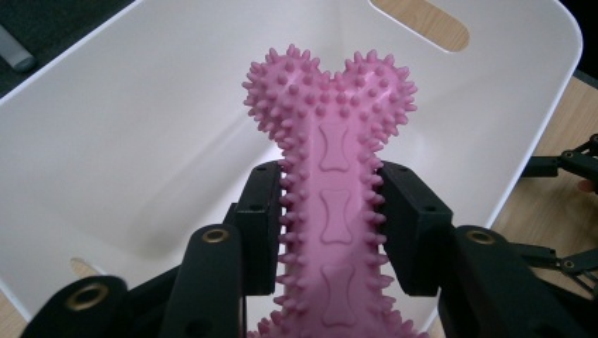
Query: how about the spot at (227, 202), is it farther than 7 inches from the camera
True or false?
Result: True.
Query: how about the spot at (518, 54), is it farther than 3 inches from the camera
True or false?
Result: True.
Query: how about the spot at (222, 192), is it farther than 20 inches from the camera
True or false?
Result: False.
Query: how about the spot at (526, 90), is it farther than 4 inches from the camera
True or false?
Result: True.
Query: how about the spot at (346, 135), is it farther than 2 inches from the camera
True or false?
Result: True.
